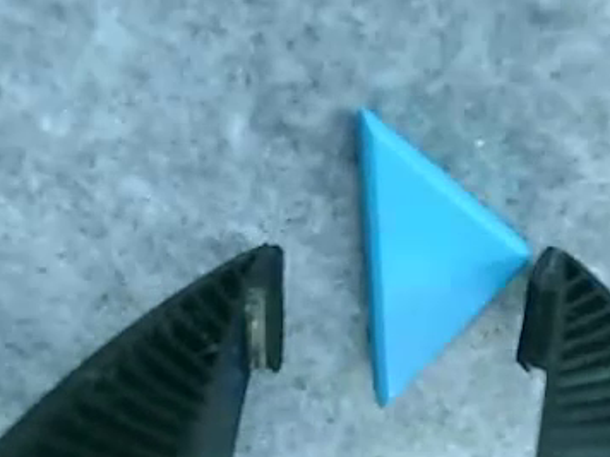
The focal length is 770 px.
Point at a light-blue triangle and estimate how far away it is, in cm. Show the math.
Pixel: (441, 252)
Edge pixels: (367, 257), (528, 248)
Span in pixels = sqrt((528 - 367)^2 + (257 - 248)^2) = 161 px
Actual span: about 2.5 cm
Distance from the camera = focal length * actual span / span in pixels = 770 * 2.5 / 161 = 12.0 cm
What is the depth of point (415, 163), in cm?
11.4
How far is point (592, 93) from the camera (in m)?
0.116
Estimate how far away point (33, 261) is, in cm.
12.5
